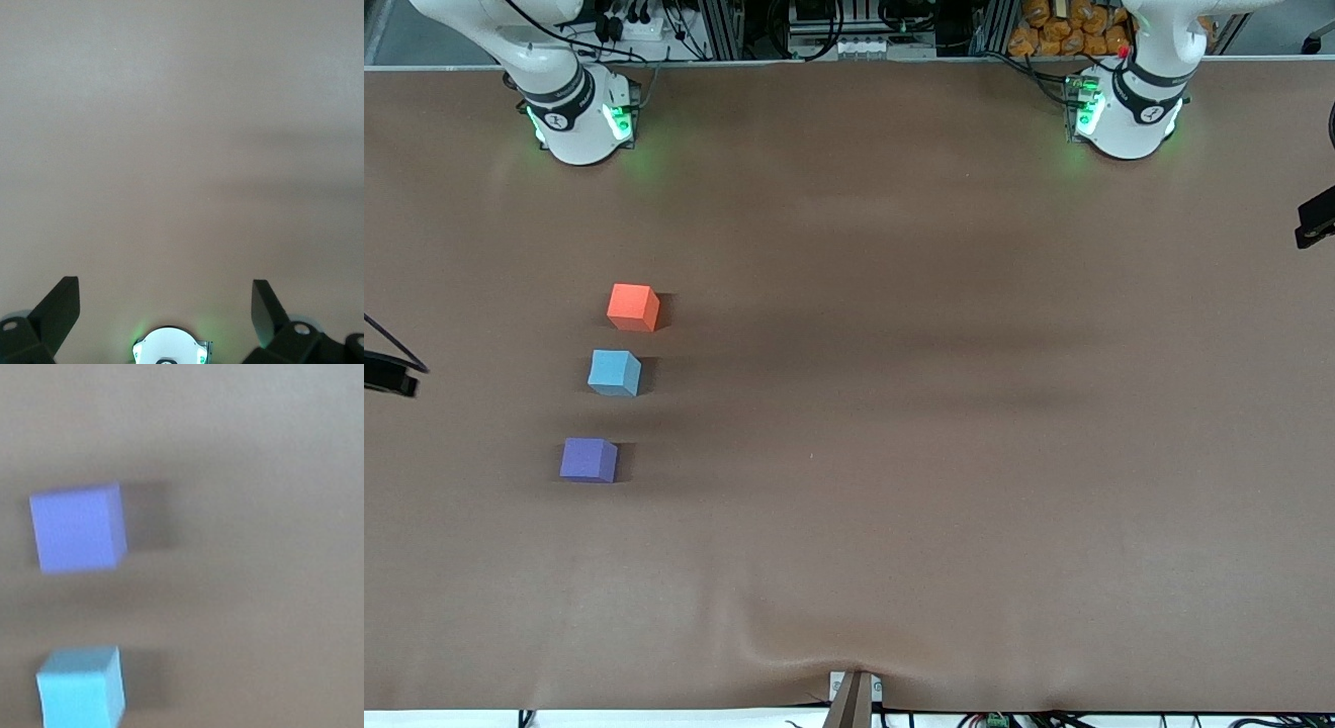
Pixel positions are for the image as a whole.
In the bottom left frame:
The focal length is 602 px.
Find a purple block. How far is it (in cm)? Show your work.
Position in the image: (79, 527)
Edge pixels: (74, 489), (85, 572)
Span in pixels = sqrt((85 - 74)^2 + (572 - 489)^2) = 84 px
Real span ≈ 6.4 cm
Depth = focal length * real span / span in pixels = 602 * 6.4 / 84 = 45.9 cm
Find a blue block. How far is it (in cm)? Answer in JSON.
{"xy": [79, 697], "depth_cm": 49.8}
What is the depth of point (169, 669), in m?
0.549
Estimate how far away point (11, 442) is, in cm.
51.0
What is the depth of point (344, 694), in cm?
54.2
